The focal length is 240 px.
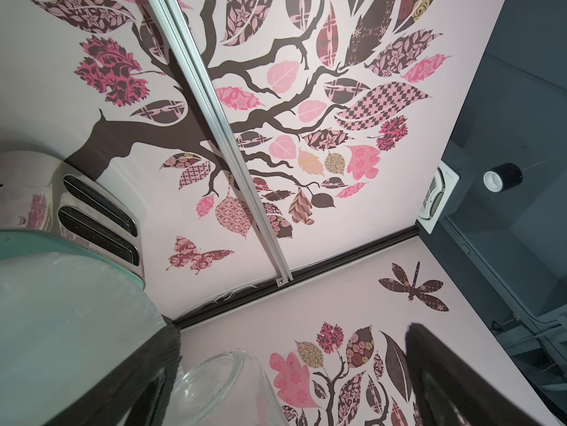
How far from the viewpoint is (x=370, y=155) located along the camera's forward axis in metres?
0.571

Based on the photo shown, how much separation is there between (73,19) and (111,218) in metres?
0.259

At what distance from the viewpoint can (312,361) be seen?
74.9 cm

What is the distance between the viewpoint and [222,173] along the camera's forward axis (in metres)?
0.499

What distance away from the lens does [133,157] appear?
423mm

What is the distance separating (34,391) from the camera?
235 mm

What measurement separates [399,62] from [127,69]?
0.442 meters

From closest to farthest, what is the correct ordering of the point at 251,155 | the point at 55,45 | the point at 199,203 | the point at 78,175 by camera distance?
the point at 55,45 → the point at 78,175 → the point at 251,155 → the point at 199,203

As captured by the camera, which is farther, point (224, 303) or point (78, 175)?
point (224, 303)

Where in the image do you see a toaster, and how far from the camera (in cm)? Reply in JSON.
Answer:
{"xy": [94, 214], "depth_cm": 37.0}

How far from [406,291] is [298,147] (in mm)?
620

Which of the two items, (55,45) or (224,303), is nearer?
(55,45)

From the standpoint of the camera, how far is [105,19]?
0.923 feet

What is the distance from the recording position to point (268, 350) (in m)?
0.793

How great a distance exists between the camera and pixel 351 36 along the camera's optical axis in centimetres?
36.3

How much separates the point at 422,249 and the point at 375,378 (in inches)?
17.64

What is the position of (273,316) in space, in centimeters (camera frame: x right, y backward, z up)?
(-3.3, -85.2, -34.2)

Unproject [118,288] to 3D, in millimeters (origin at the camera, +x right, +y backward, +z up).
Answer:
(-169, -250, -72)
